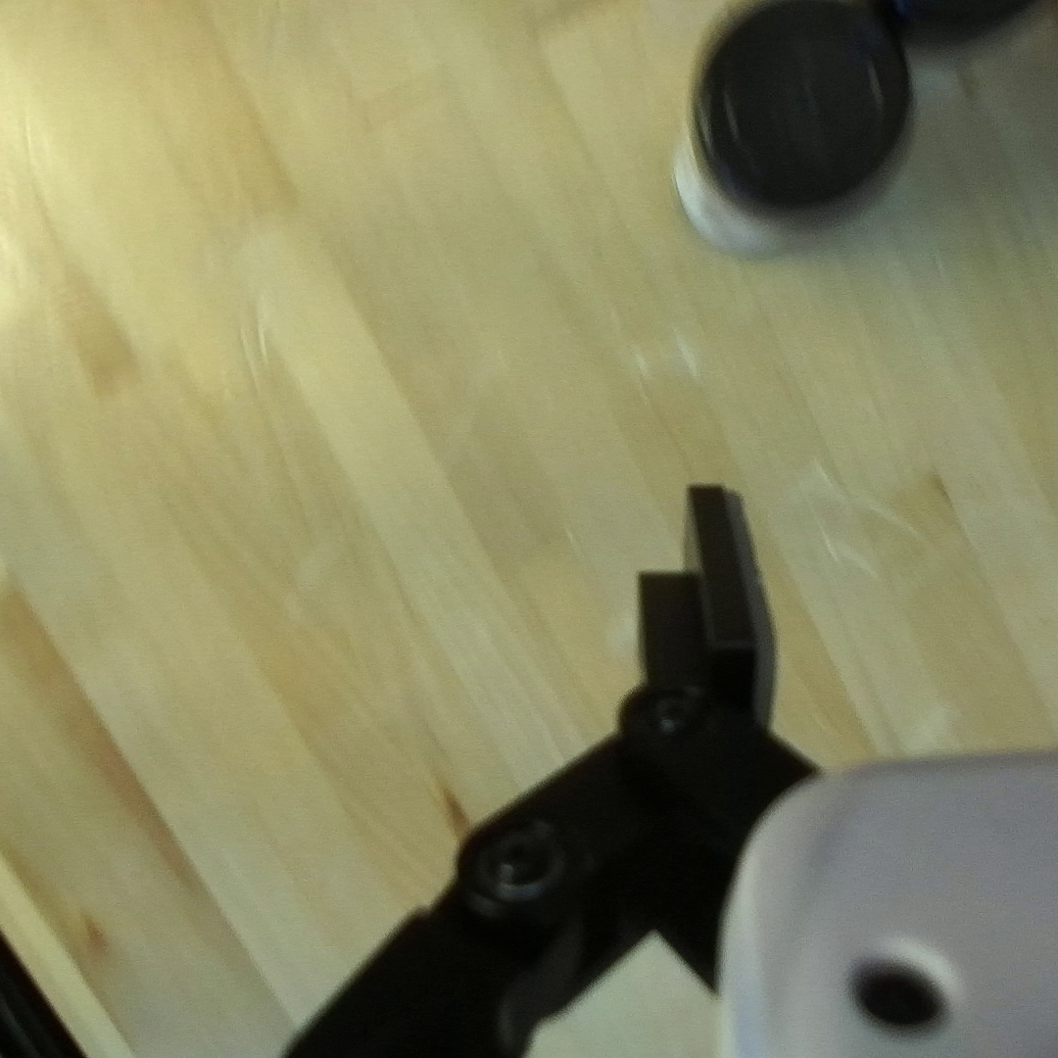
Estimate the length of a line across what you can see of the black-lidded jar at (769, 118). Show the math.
True size ≈ 4.3 cm
Endpoints: (693, 97), (894, 155)
Size in the image = √((894 - 693)² + (155 - 97)²) = 209 px
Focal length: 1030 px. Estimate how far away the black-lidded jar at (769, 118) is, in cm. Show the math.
Distance = focal length · true size / size in the image = 1030 · 4.3 / 209 = 21.2 cm
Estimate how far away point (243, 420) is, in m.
0.33
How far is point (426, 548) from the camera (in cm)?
33.3
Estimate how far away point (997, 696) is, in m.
0.34
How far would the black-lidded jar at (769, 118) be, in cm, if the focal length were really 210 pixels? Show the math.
Distance = focal length · true size / size in the image = 210 · 4.3 / 209 = 4.3 cm
